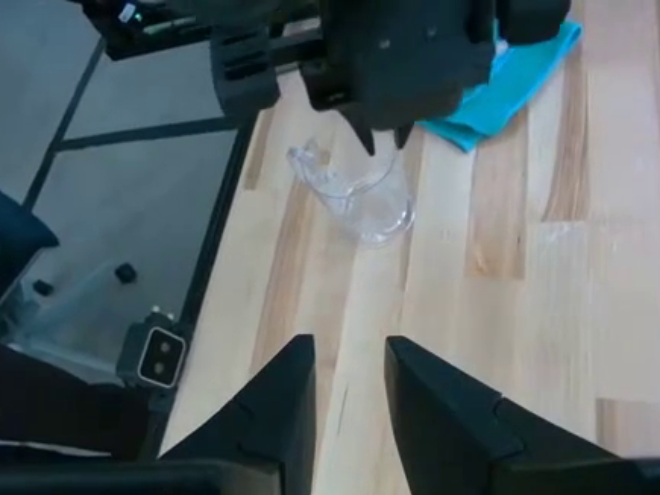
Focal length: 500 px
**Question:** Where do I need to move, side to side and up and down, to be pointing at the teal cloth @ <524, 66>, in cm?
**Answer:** right 17.0 cm, up 7.3 cm

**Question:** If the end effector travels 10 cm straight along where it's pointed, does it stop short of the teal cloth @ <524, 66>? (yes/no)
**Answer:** yes

